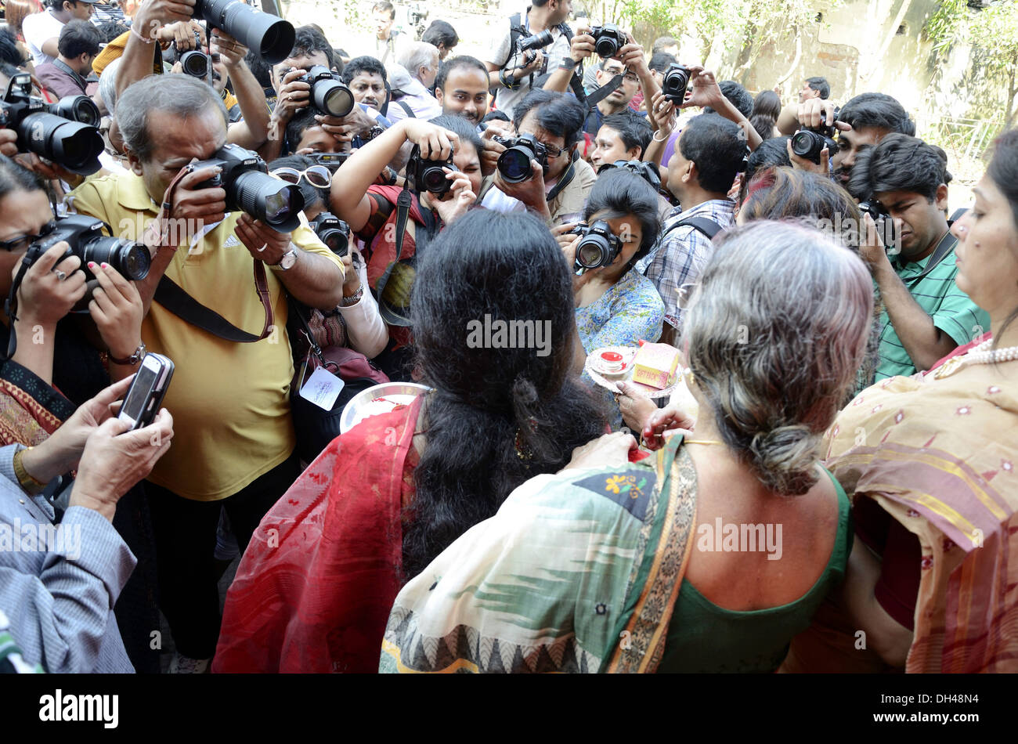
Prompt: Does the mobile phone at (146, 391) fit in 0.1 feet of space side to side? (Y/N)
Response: N

